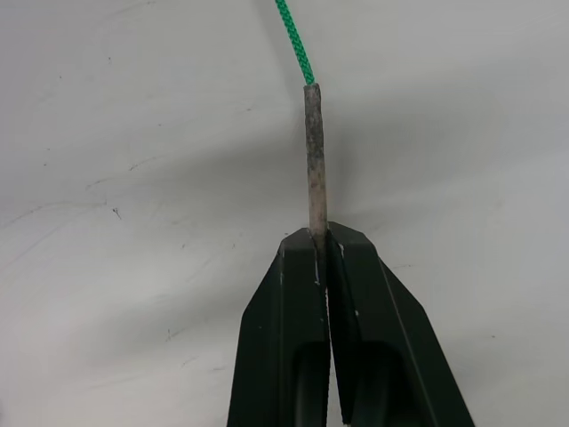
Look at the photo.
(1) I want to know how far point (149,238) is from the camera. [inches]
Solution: Depth: 4 in.
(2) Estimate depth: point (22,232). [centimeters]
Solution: It's about 10 cm away.
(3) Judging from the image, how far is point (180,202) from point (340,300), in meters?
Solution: The distance is about 0.06 m.
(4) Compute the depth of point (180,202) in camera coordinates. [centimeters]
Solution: About 10 cm from the camera.
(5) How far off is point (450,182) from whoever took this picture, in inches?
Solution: It's 4 in away.
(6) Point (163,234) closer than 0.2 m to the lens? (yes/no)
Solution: yes
